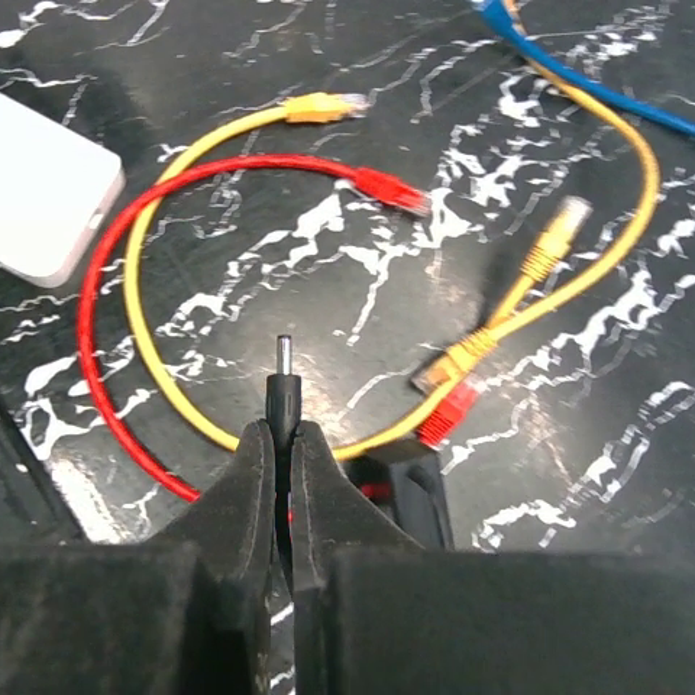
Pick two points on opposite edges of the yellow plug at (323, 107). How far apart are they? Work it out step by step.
True span ≈ 4.5 cm
Edge pixels: (284, 107), (367, 107)
Span in the image = 367 − 284 = 83 px
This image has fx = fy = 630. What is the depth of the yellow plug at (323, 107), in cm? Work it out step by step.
Distance = focal length × true span ÷ span in the image = 630 × 4.5 ÷ 83 = 34.2 cm
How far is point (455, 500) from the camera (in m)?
0.318
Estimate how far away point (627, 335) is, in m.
0.347
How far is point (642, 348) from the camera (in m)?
0.347
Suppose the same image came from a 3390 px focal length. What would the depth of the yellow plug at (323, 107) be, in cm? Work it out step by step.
Distance = focal length × true span ÷ span in the image = 3390 × 4.5 ÷ 83 = 183.8 cm
